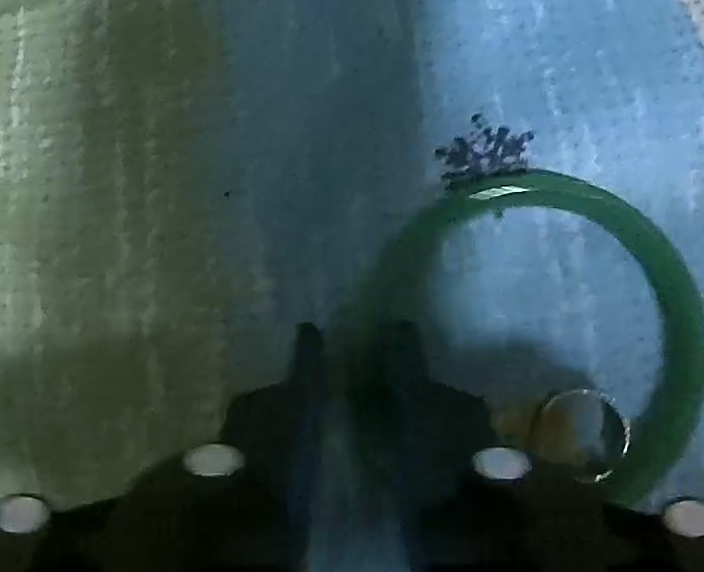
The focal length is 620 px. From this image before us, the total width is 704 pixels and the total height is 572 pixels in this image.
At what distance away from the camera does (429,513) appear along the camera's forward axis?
0.077 metres

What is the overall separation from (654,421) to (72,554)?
108mm

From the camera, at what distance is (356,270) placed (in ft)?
0.406

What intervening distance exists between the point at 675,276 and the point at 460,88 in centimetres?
6.2

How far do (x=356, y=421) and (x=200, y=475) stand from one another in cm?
4.4

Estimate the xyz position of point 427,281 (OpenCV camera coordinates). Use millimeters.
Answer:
(15, -1, 123)

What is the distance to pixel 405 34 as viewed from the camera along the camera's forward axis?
0.132m

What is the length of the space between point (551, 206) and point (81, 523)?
104 mm

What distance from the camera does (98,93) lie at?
0.132 metres

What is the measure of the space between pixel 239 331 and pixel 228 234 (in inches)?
0.79

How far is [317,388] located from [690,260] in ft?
0.269

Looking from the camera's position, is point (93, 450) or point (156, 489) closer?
point (156, 489)

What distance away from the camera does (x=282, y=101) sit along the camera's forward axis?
13.0 centimetres

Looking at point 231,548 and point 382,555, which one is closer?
point 231,548

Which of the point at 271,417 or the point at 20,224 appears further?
the point at 20,224

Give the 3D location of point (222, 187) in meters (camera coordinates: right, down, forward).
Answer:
(-0.027, -0.020, 0.127)

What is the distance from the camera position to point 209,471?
0.265 ft

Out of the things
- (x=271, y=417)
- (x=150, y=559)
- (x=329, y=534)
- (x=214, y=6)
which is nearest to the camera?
(x=150, y=559)

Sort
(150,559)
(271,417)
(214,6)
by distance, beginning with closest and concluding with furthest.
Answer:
(150,559) < (271,417) < (214,6)

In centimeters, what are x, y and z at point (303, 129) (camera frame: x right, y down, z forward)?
(-1.0, -3.3, 12.9)

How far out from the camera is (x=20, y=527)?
2.66 inches

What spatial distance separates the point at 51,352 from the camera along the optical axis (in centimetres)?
12.1

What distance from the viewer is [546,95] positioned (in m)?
0.127
